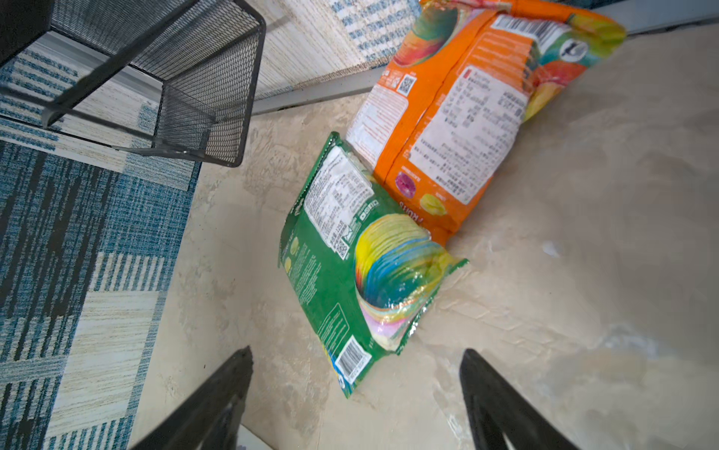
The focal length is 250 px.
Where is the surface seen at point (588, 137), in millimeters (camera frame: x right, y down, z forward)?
(126, -43, 137)

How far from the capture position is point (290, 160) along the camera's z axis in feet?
1.010

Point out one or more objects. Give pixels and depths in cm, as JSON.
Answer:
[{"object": "green packet", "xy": [361, 273], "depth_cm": 16.9}]

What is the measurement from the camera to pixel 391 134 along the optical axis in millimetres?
176

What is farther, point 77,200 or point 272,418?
point 77,200

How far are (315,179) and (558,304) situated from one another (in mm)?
181

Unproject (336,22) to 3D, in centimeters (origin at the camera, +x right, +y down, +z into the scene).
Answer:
(-1.7, -17.2, 23.3)

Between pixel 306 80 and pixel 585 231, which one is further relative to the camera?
pixel 306 80

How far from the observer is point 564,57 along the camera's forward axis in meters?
0.124

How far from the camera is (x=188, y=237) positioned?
46.8 cm

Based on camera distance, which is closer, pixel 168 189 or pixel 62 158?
pixel 62 158

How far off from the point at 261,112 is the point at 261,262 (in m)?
0.221

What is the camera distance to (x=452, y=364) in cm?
15.7

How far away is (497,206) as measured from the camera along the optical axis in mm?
158

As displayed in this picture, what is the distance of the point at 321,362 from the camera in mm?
221

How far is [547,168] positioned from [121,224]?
65.6 cm

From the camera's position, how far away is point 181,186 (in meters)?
0.551

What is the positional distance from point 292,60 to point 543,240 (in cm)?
30.8
